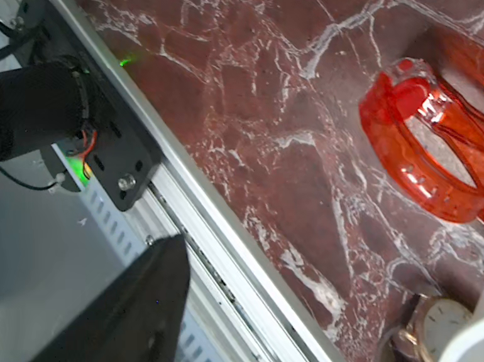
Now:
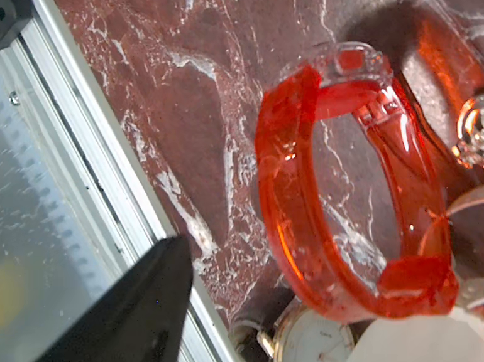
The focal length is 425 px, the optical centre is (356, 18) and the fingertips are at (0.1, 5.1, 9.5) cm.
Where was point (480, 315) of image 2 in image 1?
out of view
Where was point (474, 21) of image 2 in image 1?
[472, 22]
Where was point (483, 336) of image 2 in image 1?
out of view
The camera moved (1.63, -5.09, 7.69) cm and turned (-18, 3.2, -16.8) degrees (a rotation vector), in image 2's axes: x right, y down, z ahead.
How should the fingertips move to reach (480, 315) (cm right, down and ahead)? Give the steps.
Same point in image 1: out of view, so can't triangulate
Depth by eye: about 13.1 cm
Right of the camera: about 3.9 cm
Down from the camera: about 8.6 cm
Offset = (right, down, depth) - fingertips = (3.9, 8.6, 13.1) - (0.1, 5.1, 9.5) = (3.8, 3.5, 3.6) cm
Would the fingertips close on that exact spot? no
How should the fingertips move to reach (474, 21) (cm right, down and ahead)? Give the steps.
Same point in image 1: (472, 22)
Lens distortion: small
Without the rotation = (472, 22) rotated by (18, -3.2, 16.8) degrees = (464, -81)
Shift in y = -81 - 21 = -102 px
Pixels from centre = -81 - 18 = -99 px
Depth = (focal length * move down - pixels from centre * move ahead) / shift = (425 * (-5.09) - (-99) * 7.69) / (-102) = (-2163.25 - (-761.31)) / (-102) = -1401.94 / (-102) = 13.7 cm
Right of the camera = (x - centre x) * depth / focal length = (474 - 356) * 13.7 / 425 = 3.8 cm
Down from the camera = (y - centre y) * depth / focal length = (21 - 18) * 13.7 / 425 = 0.1 cm
Offset = (right, down, depth) - fingertips = (3.8, 0.1, 13.7) - (0.1, 5.1, 9.5) = (3.7, -5.0, 4.2) cm
Would the fingertips close on that exact spot? no
